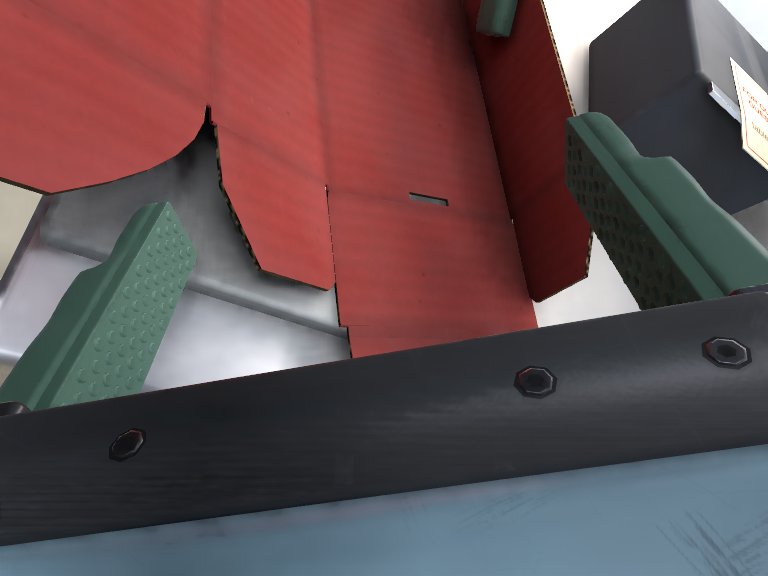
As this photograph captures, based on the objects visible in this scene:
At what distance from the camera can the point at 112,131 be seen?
13.7cm

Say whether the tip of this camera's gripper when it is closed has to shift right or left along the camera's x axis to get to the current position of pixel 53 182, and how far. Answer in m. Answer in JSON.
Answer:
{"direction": "left", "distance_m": 0.071}

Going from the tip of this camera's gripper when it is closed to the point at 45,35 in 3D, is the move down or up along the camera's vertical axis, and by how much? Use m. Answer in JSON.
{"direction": "up", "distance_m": 0.034}

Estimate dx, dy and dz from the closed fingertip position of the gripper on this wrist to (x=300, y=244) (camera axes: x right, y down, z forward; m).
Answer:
(-0.025, 0.012, 0.037)

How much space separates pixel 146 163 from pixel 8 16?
4.2 centimetres

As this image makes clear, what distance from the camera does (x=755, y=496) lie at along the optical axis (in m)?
0.045

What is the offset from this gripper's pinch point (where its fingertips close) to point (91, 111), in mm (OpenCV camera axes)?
(-69, -17, -17)

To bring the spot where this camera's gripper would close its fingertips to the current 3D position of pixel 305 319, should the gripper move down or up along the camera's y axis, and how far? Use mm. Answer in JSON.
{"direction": "down", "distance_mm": 39}

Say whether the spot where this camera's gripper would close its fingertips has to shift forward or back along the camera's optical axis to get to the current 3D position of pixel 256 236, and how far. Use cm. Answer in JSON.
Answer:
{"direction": "forward", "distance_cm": 1.9}

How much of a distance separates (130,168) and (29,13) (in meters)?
0.041

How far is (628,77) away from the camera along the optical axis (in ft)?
1.089

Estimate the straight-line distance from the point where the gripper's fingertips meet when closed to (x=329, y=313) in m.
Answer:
0.060

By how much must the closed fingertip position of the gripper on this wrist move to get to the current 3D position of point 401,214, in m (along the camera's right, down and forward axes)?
(0.013, -0.004, 0.078)

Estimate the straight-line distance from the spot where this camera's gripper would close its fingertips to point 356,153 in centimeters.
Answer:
8.3

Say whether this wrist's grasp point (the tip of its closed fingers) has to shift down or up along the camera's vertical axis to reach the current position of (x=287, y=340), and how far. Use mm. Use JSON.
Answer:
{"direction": "down", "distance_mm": 47}

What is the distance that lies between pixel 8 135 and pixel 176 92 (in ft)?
0.178

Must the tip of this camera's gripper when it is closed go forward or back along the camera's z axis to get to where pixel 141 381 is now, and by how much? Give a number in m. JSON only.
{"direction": "back", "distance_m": 0.028}

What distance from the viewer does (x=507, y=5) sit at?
0.845ft

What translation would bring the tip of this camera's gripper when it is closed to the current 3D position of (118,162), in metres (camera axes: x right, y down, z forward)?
(-0.064, -0.005, -0.014)

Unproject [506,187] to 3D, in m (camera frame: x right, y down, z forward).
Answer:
(0.063, -0.051, 0.268)
